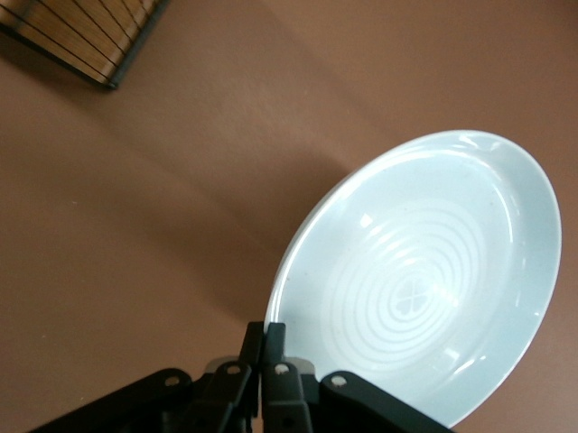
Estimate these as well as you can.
<question>depth check: the spot at pixel 493,337 beyond the spot at pixel 520,182? (Y/N)</question>
<answer>Y</answer>
<question>depth check: the spot at pixel 63,40 beyond the spot at pixel 17,71? (Y/N)</question>
<answer>N</answer>
<question>depth check: the spot at pixel 494,354 beyond the spot at pixel 154,209? (Y/N)</question>
<answer>N</answer>
<question>what's the real distance the spot at pixel 493,337 to the spot at pixel 154,209
Answer in mm.</question>
<answer>299 millimetres</answer>
<question>What's the depth to the spot at pixel 48,409, in mm?</question>
<answer>355 millimetres</answer>
<question>Tell me the distance between the spot at pixel 520,182 and the spot at pixel 17,71. Answer in mm.</question>
<answer>393 millimetres</answer>
<question>Compute the norm of the vector from the spot at pixel 63,40 to the spot at pixel 48,409. Answer in mm.</question>
<answer>353 millimetres</answer>
